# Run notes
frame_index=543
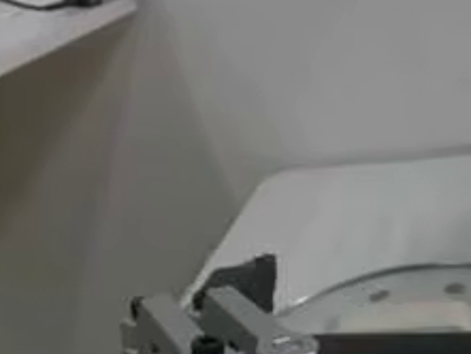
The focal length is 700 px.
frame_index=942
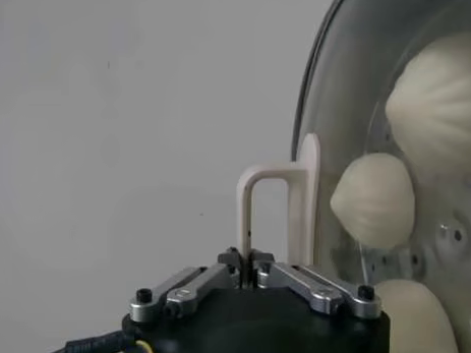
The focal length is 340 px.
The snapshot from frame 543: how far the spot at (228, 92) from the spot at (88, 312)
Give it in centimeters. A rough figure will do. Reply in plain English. roughly 36 cm
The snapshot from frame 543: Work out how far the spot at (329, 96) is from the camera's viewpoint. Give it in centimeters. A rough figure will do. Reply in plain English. About 70 cm.
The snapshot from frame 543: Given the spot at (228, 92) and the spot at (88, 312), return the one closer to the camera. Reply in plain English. That would be the spot at (228, 92).
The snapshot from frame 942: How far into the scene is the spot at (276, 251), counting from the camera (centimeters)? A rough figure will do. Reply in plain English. 55 cm.
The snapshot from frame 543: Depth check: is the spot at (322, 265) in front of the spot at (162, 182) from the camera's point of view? yes
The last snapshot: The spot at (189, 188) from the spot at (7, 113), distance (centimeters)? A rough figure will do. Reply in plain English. It's about 30 cm.
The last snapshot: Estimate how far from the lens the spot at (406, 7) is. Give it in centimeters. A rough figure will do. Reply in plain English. About 21 cm from the camera.
